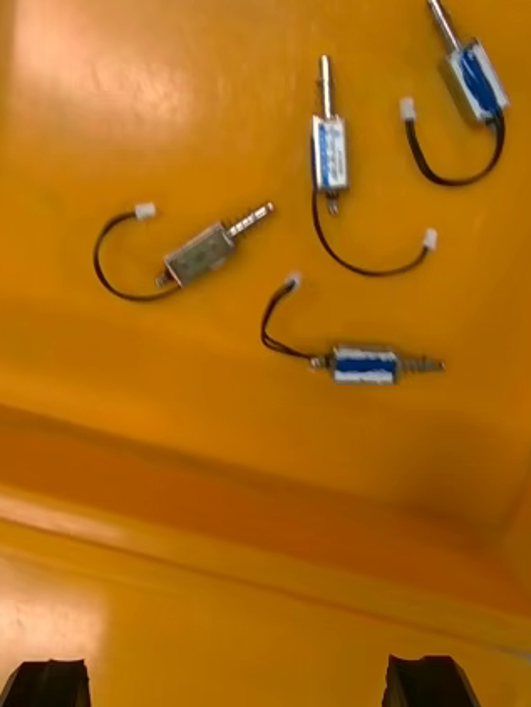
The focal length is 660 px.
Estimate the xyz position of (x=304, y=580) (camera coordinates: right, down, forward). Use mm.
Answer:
(15, 91, 262)

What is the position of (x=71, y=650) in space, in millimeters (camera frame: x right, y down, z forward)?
(-104, 159, 342)

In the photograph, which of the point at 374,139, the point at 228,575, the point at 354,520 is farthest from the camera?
the point at 354,520

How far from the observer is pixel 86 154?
0.284 metres

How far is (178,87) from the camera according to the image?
278mm

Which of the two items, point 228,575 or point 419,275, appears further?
point 419,275

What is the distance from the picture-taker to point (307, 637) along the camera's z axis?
13.49 inches

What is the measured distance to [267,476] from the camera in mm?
319

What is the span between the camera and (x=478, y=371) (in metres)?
0.309

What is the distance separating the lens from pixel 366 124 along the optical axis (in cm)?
28.3

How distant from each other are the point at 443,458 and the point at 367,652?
11.5cm

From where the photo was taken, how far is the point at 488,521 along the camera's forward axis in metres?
0.327

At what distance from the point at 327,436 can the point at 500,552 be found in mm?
99

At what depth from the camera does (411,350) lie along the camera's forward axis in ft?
1.005

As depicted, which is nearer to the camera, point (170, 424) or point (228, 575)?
point (228, 575)

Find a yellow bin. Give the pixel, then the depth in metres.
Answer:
(42,69), 0.275 metres

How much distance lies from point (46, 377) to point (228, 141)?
0.137m

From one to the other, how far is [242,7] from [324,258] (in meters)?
0.109
